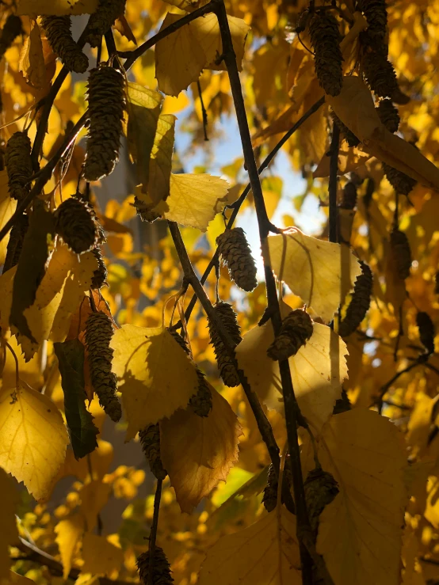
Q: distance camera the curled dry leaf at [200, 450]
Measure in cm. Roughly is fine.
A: roughly 26 cm
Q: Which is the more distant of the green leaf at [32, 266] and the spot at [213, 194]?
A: the spot at [213, 194]
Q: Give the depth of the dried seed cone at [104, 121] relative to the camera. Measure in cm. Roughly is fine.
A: roughly 23 cm
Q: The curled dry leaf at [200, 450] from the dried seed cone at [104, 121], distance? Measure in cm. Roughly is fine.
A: roughly 10 cm
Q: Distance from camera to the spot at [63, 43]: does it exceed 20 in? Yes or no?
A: no
